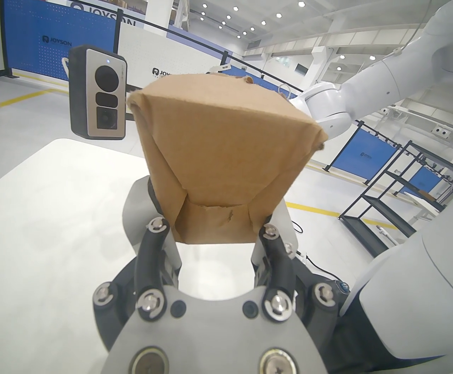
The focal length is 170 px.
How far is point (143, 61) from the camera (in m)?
2.28
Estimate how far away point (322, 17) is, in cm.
367.4
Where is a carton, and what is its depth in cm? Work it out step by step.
Location: (219, 152)
Opposite edges: (128, 97), (278, 203)
Apparent size = √((278 - 128)² + (203 - 97)²) = 184 px
Real size ≈ 8.7 cm
Depth = focal length × real size / apparent size = 170 × 8.7 / 184 = 8.0 cm
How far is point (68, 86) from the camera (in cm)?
233.3
